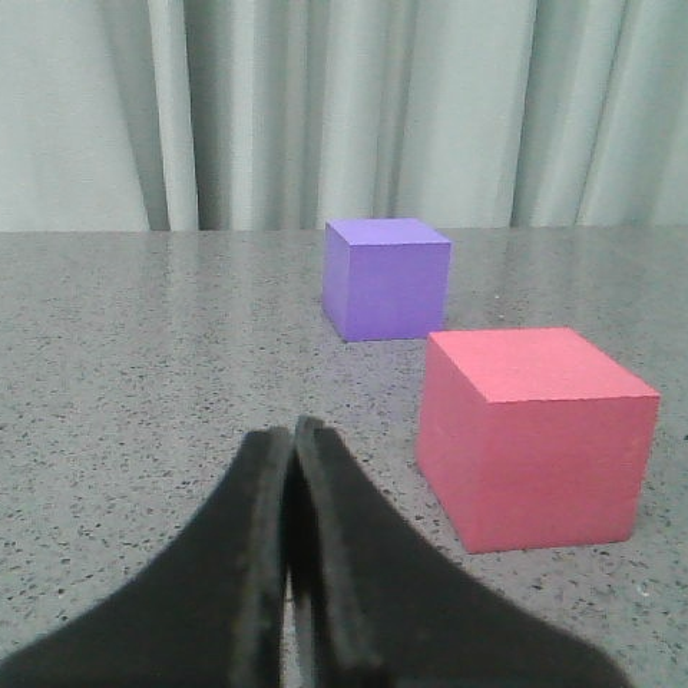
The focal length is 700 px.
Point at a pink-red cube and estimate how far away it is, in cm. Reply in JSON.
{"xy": [535, 432], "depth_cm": 22.9}
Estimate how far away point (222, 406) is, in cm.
33.5
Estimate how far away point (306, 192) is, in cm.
68.7
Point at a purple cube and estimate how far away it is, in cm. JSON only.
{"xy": [387, 277], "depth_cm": 40.2}
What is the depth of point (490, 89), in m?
0.649
